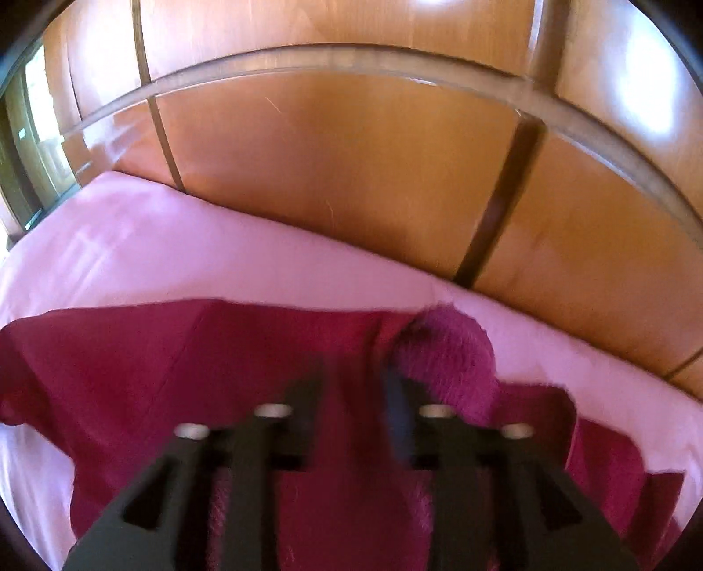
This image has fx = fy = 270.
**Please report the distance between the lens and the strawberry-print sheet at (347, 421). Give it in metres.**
I don't see the strawberry-print sheet anywhere in the frame.

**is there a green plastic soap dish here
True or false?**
False

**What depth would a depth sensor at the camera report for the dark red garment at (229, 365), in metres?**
Around 0.176 metres

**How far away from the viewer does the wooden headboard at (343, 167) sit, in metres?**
Around 0.233 metres

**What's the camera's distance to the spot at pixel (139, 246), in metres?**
Around 0.251 metres

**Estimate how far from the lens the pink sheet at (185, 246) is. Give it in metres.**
Around 0.250 metres

